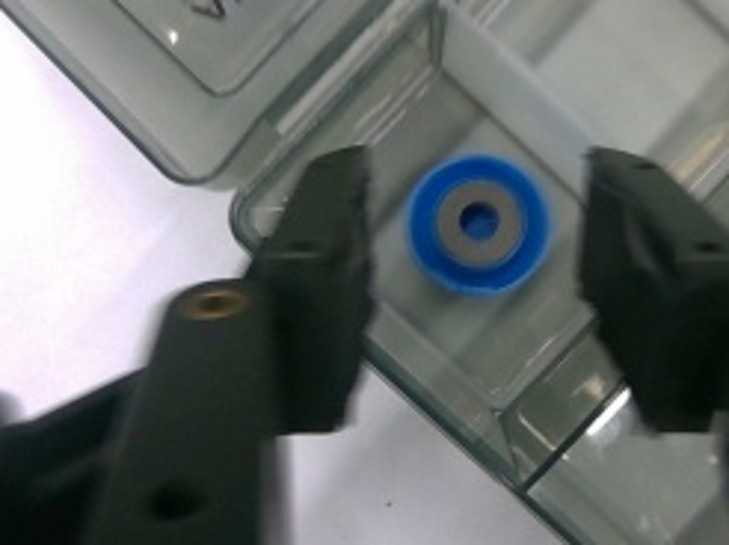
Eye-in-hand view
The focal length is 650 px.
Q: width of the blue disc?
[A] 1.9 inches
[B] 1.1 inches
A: [B]
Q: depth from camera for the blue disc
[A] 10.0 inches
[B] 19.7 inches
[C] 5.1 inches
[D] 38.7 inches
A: [C]
